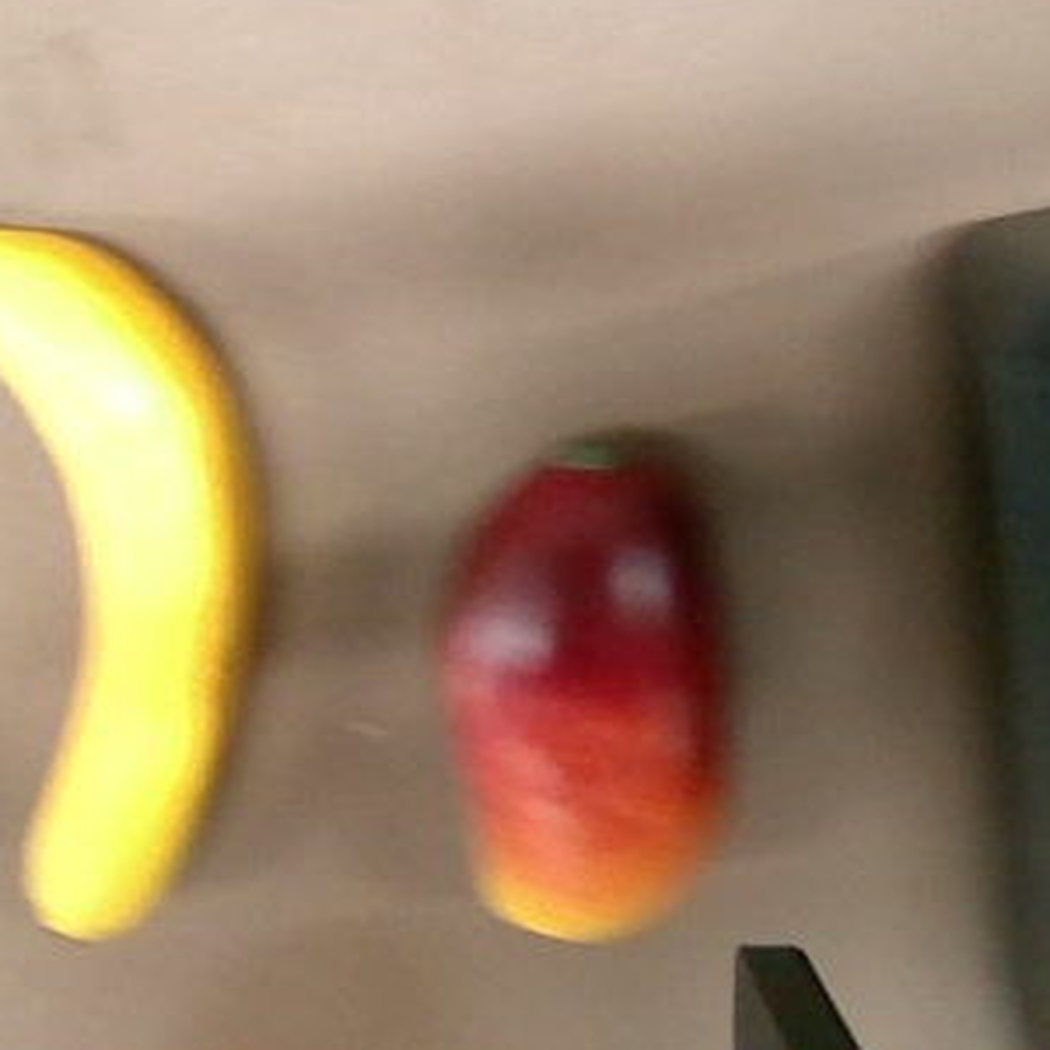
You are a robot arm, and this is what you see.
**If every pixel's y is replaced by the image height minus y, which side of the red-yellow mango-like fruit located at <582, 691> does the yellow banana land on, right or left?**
left

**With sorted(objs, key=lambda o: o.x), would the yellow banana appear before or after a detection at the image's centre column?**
before

